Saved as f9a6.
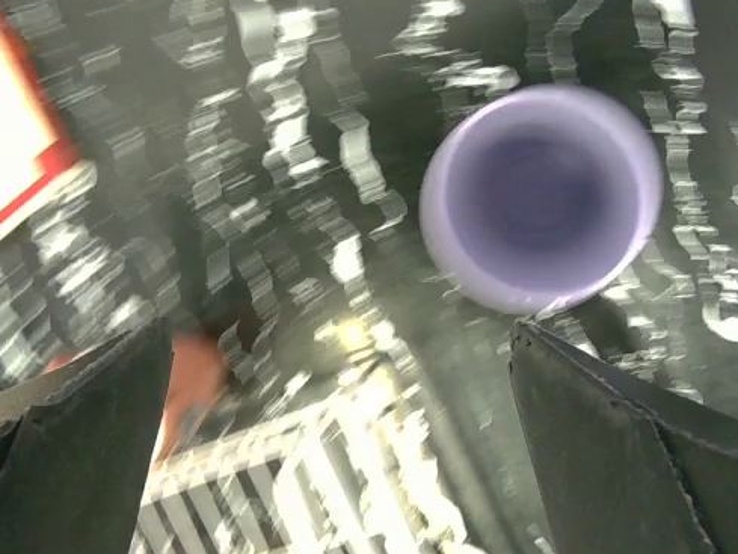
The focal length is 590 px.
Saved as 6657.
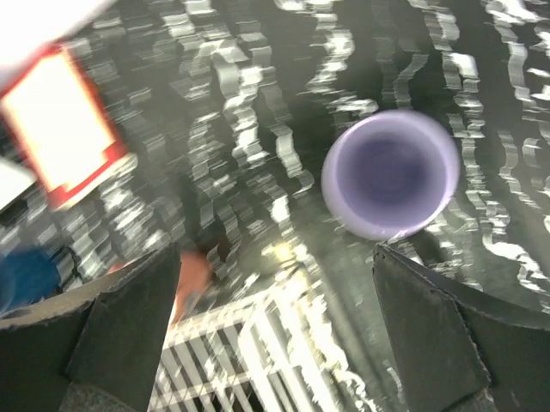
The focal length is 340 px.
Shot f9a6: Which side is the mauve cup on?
right
